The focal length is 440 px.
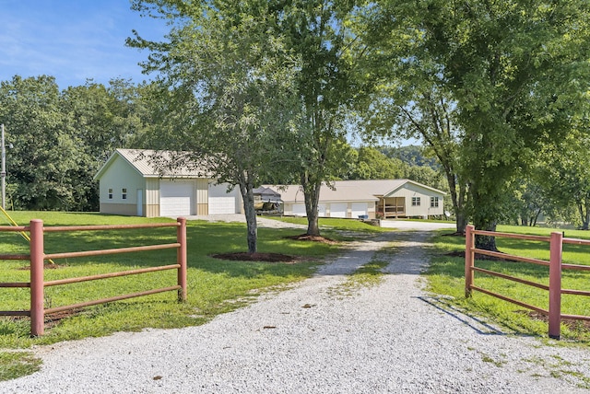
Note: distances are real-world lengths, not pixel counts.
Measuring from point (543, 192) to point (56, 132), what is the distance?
42.4 metres

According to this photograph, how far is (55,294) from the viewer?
7410 millimetres

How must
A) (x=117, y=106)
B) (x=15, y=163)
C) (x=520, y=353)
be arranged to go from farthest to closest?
1. (x=117, y=106)
2. (x=15, y=163)
3. (x=520, y=353)

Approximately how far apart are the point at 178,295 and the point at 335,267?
562 centimetres

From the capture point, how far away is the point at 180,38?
474 inches

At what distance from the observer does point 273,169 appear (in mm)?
12609

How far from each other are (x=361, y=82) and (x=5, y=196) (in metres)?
32.0

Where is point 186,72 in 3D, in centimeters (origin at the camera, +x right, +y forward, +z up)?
(-284, 1160, 328)

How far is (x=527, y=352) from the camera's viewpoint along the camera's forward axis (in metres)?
4.72

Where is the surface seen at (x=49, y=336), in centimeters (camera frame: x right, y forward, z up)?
(-282, 507, -160)

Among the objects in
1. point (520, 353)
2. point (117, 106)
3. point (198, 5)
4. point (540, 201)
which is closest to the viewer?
point (520, 353)

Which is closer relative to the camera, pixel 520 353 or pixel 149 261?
pixel 520 353

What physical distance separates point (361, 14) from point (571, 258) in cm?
1218

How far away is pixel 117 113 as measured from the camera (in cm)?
4519

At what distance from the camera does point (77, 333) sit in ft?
16.9

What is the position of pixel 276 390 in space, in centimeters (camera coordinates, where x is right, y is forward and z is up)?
(-16, 371, -162)

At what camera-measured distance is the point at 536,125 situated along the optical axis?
12.7 m

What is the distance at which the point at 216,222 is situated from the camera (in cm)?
2702

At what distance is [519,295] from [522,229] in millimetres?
27422

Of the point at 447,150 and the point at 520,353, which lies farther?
the point at 447,150

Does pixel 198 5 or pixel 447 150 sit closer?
pixel 198 5

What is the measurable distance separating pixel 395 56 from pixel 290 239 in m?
8.80

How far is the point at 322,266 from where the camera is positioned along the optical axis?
39.4 feet
